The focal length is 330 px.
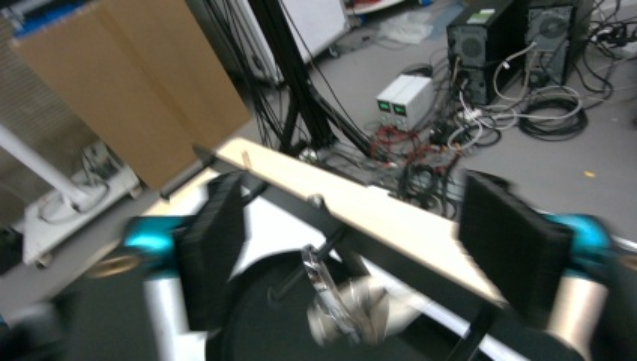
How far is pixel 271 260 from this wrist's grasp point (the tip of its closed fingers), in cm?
26.7

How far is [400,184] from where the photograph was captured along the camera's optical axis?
1.221 metres

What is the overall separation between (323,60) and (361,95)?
0.652 metres

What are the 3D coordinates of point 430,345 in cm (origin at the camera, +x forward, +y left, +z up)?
(26.4, -9.1, -13.4)

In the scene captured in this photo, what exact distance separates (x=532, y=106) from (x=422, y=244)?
1.221m

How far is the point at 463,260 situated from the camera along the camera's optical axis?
1.065 ft

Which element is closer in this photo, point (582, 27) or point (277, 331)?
point (277, 331)

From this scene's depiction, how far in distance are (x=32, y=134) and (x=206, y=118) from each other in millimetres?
995

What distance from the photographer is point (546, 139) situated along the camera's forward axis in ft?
3.763

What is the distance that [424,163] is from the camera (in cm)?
126.5

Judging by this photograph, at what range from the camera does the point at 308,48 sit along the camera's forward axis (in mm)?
2152

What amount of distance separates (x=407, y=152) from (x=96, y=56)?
142.4 centimetres

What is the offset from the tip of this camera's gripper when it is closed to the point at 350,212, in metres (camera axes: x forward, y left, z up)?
(0.305, -0.033, -0.035)

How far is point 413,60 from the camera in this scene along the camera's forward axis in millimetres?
1861

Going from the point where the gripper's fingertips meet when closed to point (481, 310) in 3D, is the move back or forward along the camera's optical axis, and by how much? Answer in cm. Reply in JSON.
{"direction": "back", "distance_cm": 2.6}

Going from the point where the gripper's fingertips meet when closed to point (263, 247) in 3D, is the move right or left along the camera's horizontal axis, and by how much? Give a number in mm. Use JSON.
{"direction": "left", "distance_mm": 77}

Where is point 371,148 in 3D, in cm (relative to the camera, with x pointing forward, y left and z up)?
(138.3, -22.6, 13.4)

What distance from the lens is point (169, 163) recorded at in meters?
1.817

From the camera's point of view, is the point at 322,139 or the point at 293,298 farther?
the point at 322,139

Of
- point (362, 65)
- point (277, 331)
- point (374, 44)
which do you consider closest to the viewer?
point (277, 331)

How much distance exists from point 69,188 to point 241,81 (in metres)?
1.247

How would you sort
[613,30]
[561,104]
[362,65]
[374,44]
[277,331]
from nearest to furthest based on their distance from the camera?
[277,331] < [561,104] < [613,30] < [362,65] < [374,44]

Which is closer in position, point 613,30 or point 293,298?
point 293,298

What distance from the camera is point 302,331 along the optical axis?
12.29 inches

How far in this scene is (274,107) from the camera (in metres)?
2.092

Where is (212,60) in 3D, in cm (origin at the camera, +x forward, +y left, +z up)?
(178.8, 58.0, 65.3)

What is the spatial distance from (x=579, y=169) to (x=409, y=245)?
3.252 feet
